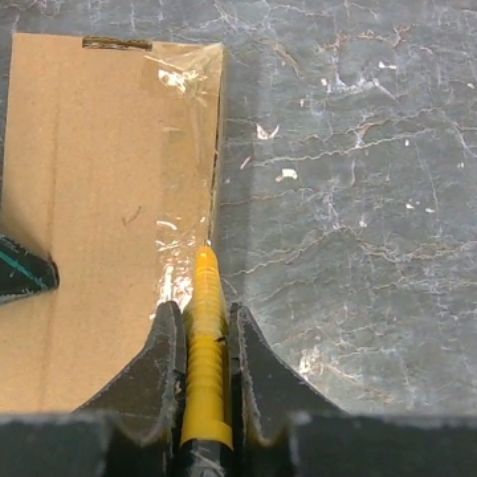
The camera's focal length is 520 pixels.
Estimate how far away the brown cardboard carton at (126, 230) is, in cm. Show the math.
True size ≈ 8.9 cm
Edge pixels: (3, 219), (210, 238)
Size in the image = sqrt((210 - 3)^2 + (238 - 219)^2) = 208 px
Distance = focal length * true size / size in the image = 520 * 8.9 / 208 = 22.2 cm
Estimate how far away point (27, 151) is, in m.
0.219
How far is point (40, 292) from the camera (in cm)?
21.6
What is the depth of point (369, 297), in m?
0.265
